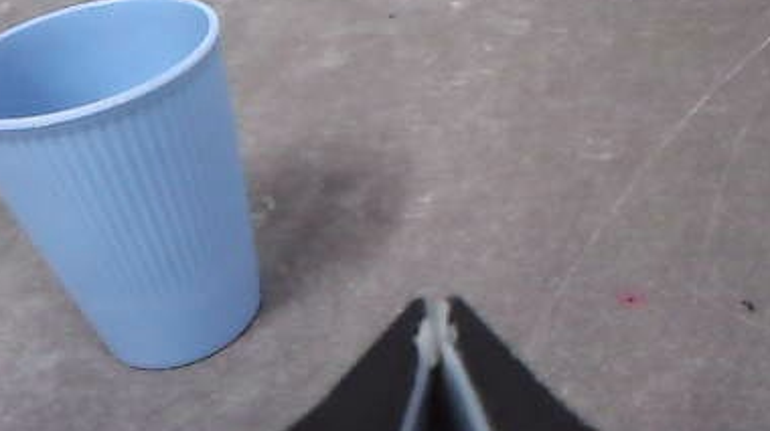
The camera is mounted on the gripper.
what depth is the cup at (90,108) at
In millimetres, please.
About 234 mm
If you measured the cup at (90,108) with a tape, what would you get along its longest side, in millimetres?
About 120 mm
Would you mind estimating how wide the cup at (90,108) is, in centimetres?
About 6.6 cm
